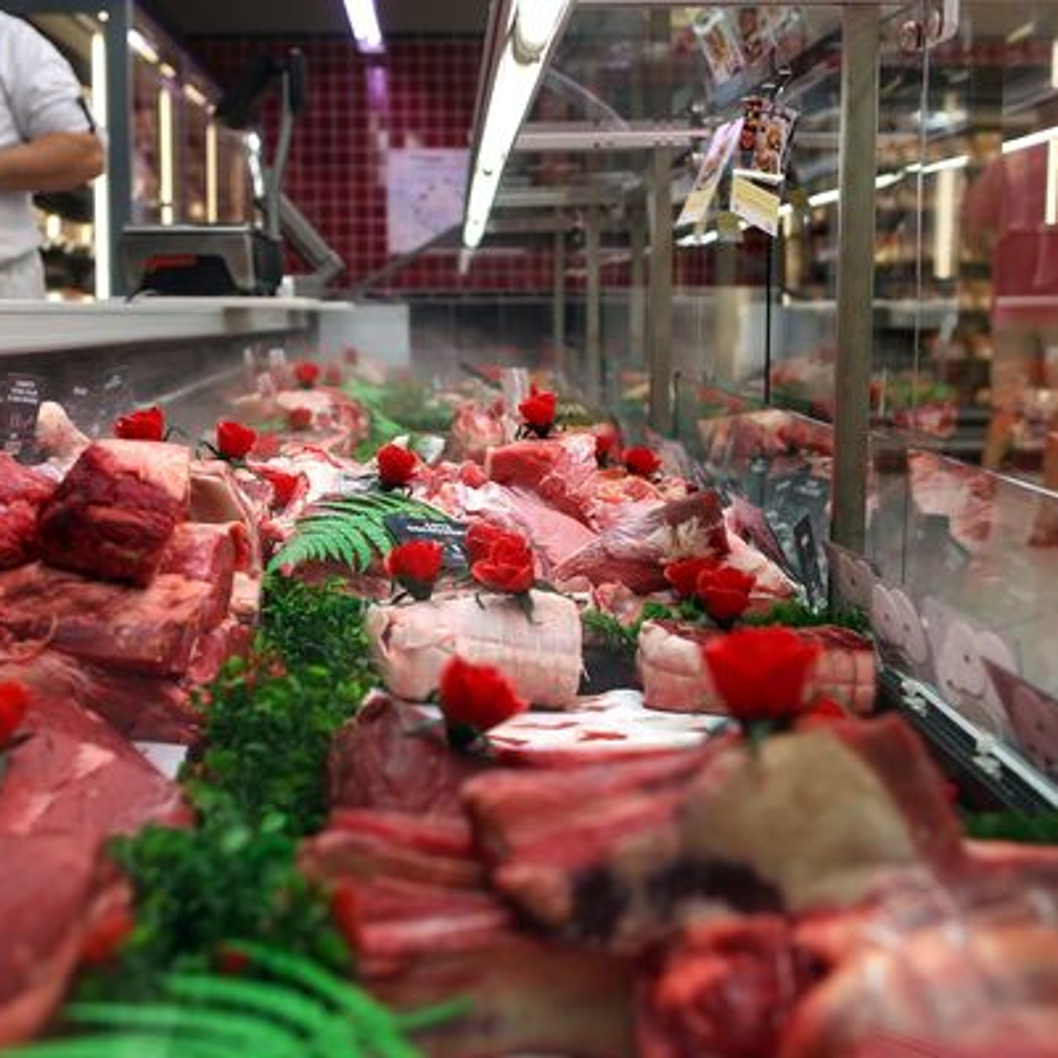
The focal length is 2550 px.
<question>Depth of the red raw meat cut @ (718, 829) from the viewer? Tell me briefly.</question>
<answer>The distance between the lens and the red raw meat cut @ (718, 829) is 4.2 ft.</answer>
